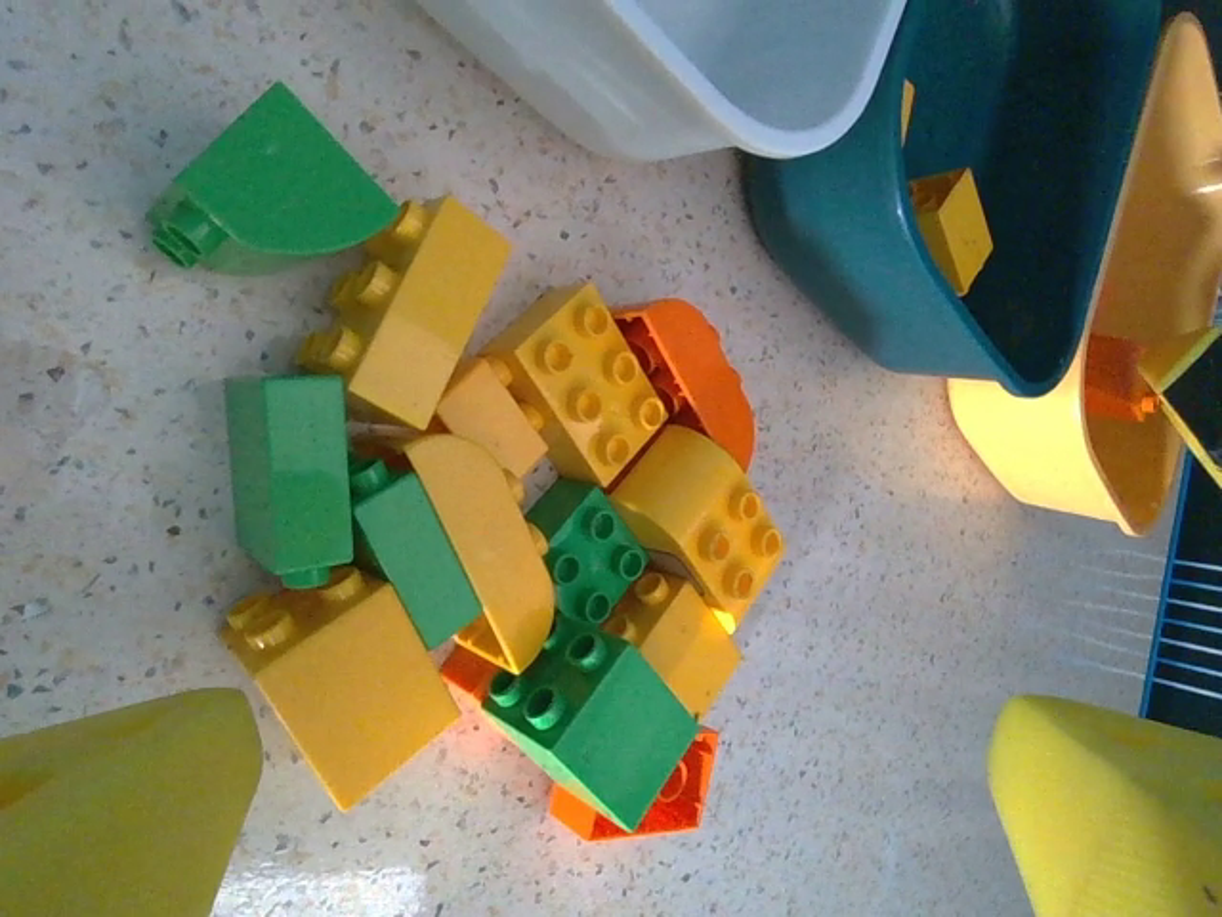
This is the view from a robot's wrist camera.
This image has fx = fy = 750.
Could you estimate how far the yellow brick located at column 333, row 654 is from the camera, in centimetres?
About 15.1 cm
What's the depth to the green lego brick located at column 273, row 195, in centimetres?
About 13.7 cm
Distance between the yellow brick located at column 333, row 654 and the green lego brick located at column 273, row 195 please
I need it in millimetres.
About 90 mm
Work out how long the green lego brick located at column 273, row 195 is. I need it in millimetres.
About 36 mm
